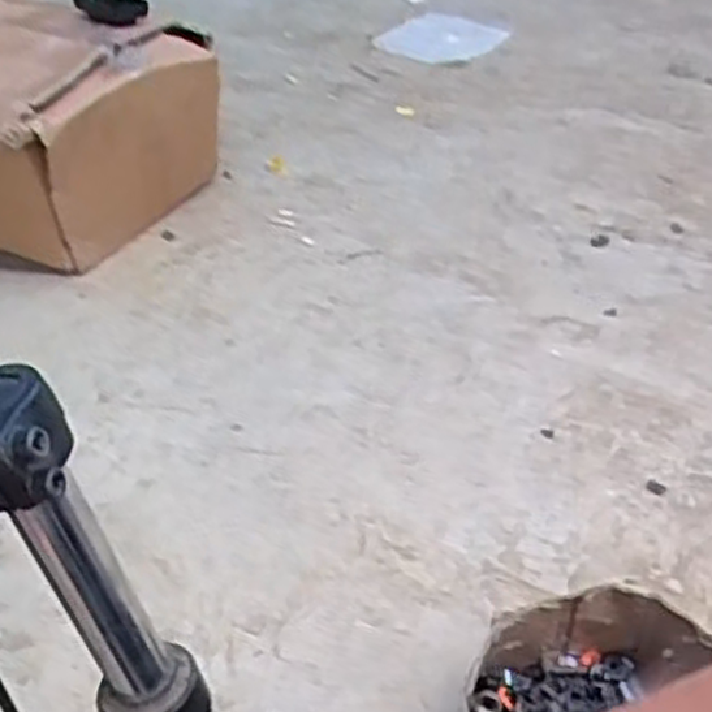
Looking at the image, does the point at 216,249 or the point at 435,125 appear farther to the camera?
the point at 435,125

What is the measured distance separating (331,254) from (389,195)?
187 millimetres

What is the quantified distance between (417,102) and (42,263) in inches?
29.71

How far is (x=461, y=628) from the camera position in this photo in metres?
0.814

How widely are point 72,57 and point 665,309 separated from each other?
29.68 inches

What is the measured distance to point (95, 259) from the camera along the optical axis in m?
1.237

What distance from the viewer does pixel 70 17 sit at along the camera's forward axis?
132.3 centimetres

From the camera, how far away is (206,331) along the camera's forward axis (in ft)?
3.743

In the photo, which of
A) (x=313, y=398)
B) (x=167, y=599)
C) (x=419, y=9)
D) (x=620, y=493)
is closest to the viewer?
(x=167, y=599)

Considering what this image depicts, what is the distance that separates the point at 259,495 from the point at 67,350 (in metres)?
0.324

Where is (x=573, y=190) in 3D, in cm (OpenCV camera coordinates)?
(30.3, -23.0, 145.1)

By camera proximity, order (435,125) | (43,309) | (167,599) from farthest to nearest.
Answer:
(435,125) > (43,309) > (167,599)

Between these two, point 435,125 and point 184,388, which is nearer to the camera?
point 184,388

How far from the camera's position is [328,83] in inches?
69.69

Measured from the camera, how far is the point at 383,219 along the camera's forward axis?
54.34 inches

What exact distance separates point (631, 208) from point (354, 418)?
0.595 m

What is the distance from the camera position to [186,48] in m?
1.293

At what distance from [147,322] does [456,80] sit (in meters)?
0.878

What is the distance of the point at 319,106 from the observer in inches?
66.05

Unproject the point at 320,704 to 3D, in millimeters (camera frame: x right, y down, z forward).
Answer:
(-27, 265, 754)

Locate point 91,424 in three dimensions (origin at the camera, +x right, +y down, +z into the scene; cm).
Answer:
(-26.5, 6.9, 100.6)

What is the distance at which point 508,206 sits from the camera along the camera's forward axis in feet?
4.629
